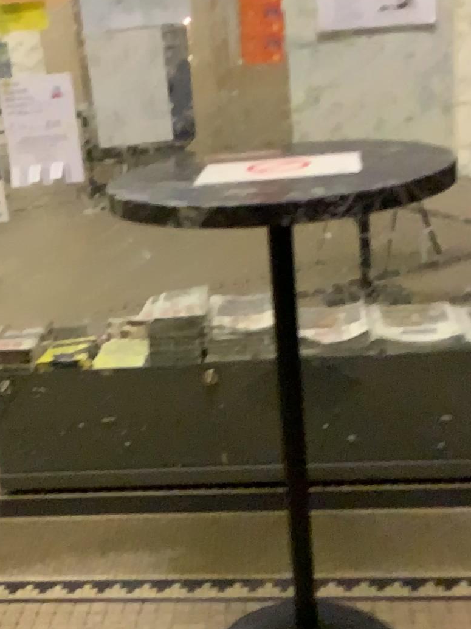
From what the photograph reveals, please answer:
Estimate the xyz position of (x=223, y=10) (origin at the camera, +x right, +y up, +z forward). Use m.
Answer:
(-0.03, 0.80, 2.56)

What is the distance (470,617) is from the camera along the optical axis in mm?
2290

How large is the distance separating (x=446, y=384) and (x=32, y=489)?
132cm

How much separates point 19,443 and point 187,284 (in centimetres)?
75

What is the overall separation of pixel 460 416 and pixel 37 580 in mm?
1312

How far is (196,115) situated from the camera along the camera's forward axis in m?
2.67

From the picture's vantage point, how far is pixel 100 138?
269 centimetres

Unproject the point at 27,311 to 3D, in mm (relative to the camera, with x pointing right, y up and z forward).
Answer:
(-626, 9, 2860)

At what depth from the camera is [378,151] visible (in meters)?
1.89

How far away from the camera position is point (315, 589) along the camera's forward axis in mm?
2417

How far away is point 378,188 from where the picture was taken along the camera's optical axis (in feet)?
5.46

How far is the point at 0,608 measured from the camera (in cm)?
243

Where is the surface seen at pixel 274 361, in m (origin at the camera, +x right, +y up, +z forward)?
(0.09, -0.11, 2.31)

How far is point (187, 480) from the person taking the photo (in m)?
2.99

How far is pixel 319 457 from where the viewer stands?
2.96 meters
